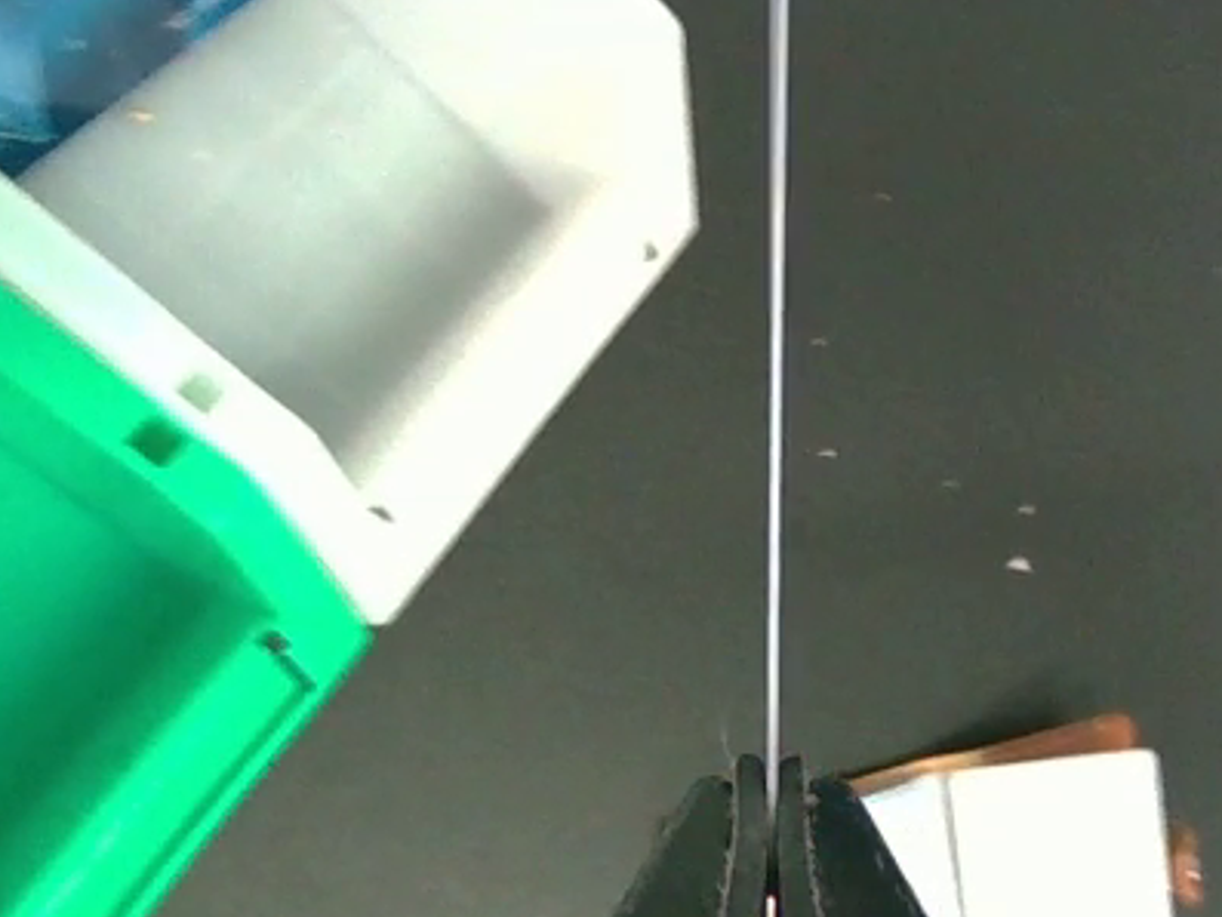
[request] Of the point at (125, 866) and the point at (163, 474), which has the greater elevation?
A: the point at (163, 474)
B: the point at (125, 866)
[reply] A: the point at (163, 474)
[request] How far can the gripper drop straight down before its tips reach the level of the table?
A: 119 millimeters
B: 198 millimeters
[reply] B: 198 millimeters
